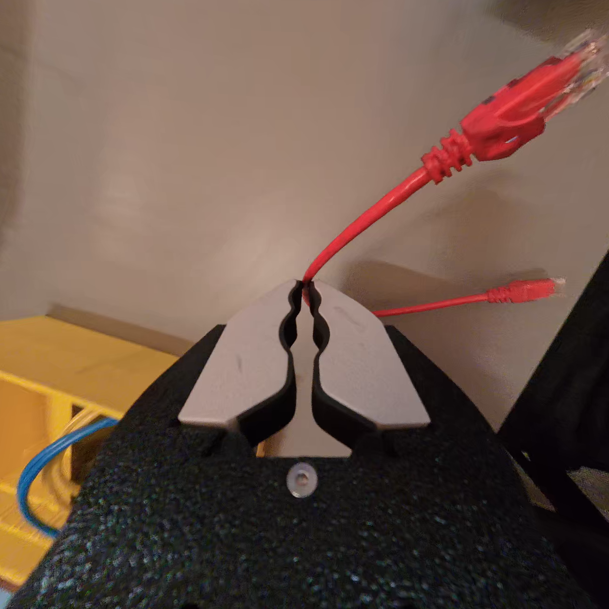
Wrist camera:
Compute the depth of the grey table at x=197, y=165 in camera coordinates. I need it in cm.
Approximately 22.5 cm.

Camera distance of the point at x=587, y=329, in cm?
Approximately 23.9 cm.

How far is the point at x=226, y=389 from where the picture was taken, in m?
Approximately 0.071 m.

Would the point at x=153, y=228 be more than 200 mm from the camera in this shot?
Yes.

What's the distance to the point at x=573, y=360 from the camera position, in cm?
Approximately 24.9 cm.

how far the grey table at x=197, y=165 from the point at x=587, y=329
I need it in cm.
Approximately 38.8 cm.

